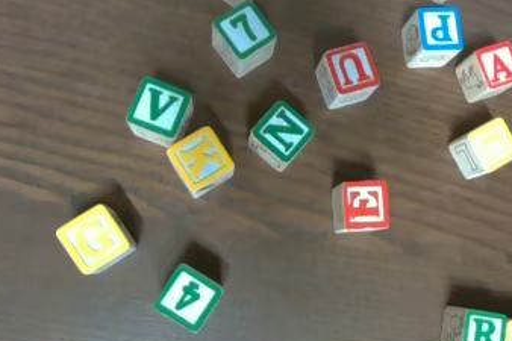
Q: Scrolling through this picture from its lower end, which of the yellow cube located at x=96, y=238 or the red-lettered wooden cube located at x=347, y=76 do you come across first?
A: the yellow cube
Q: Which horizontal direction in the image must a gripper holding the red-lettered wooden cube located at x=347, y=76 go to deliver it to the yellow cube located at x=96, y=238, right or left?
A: left
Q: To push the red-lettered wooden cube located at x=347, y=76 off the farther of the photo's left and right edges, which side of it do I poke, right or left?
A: right
